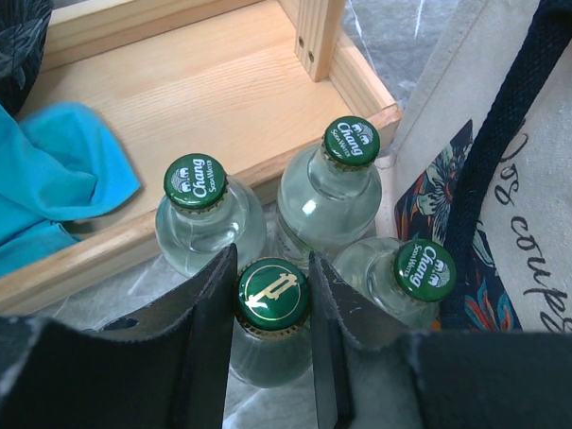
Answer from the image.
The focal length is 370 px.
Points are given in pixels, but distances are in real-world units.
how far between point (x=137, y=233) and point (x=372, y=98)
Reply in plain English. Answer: About 227 millimetres.
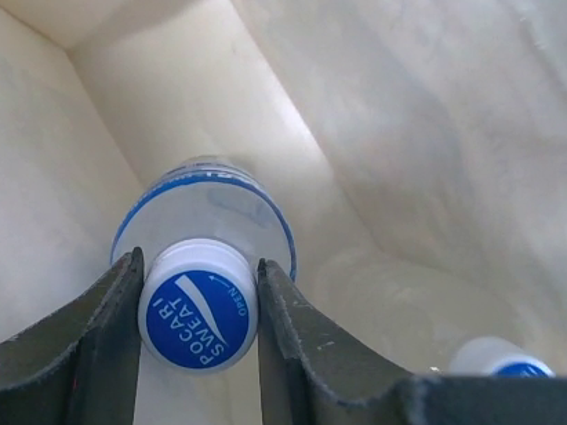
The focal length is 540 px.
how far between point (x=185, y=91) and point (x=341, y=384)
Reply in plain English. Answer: About 331 millimetres.
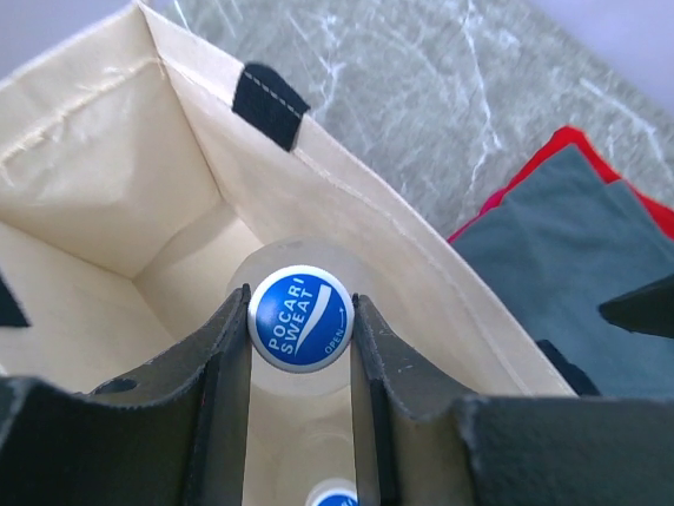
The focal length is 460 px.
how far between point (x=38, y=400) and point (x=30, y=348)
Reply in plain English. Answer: About 195 millimetres.
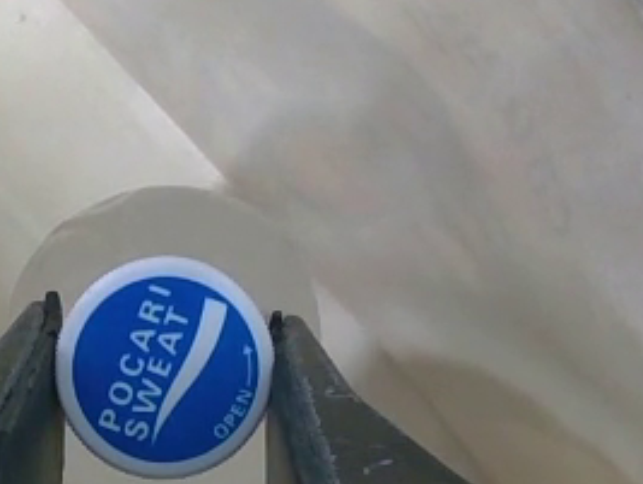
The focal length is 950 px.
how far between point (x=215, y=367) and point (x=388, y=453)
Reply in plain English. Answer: About 31 millimetres.
